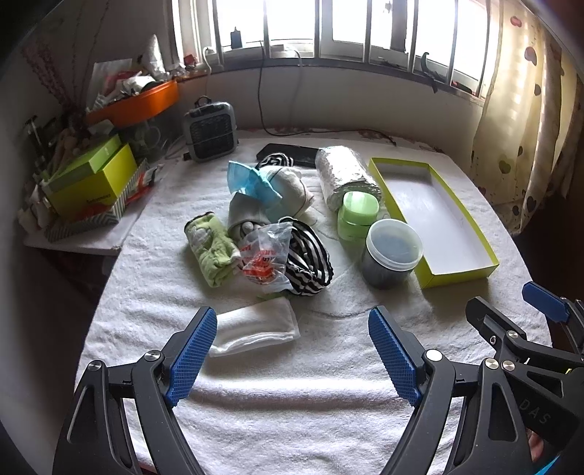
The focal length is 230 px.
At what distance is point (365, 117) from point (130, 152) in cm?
67.0

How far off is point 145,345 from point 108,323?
0.268 ft

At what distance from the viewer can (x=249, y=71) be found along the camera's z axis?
48.6 cm

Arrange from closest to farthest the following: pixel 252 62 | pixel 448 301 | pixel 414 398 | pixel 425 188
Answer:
pixel 414 398
pixel 448 301
pixel 425 188
pixel 252 62

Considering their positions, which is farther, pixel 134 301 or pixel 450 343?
pixel 134 301

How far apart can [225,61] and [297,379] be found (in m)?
0.751

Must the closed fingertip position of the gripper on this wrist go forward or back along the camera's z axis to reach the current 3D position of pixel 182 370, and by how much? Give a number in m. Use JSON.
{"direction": "back", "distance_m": 0.060}

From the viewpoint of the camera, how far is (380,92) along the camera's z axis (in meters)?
0.500

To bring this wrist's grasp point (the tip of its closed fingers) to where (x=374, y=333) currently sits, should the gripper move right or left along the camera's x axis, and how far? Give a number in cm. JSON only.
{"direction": "right", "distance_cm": 4.3}

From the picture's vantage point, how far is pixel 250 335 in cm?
21.1

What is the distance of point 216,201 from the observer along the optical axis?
375 mm

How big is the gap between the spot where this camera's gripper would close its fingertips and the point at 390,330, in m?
0.061

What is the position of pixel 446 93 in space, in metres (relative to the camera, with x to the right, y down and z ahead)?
(0.479, -0.477, 0.445)

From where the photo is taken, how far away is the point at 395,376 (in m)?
0.076

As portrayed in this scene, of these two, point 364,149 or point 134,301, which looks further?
point 364,149

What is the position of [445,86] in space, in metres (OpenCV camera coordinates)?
(0.473, -0.497, 0.429)

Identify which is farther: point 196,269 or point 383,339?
point 196,269

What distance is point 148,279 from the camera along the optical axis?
0.276m

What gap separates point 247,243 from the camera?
10.36 inches

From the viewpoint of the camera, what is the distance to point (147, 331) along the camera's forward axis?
0.227 metres

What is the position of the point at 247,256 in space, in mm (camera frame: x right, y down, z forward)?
(-50, 10, 254)

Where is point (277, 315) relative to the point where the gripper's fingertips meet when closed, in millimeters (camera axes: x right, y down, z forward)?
(-13, 34, 94)

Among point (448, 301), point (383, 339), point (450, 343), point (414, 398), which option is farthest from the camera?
point (448, 301)

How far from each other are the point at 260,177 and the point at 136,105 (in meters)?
0.447

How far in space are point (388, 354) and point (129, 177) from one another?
2.059 ft

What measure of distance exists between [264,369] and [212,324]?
5.08 inches

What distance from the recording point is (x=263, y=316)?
0.222 meters
